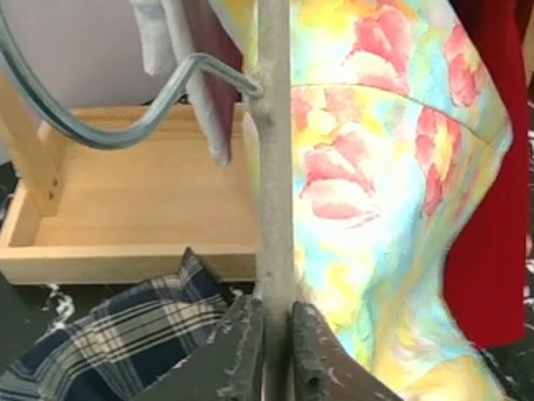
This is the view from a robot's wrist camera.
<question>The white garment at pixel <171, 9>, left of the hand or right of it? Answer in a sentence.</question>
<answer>To line up with the white garment at pixel <171, 9>, the gripper must shift left.</answer>
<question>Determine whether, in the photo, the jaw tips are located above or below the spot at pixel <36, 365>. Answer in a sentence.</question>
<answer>In the photo, the jaw tips are above the spot at pixel <36, 365>.</answer>
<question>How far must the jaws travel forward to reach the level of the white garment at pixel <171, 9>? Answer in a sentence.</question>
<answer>For the fingertips to be even with the white garment at pixel <171, 9>, the arm must advance 28.0 centimeters.</answer>
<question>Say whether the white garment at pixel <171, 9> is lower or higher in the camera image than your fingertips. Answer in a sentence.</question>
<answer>In the camera image, the white garment at pixel <171, 9> appears higher than the fingertips.</answer>
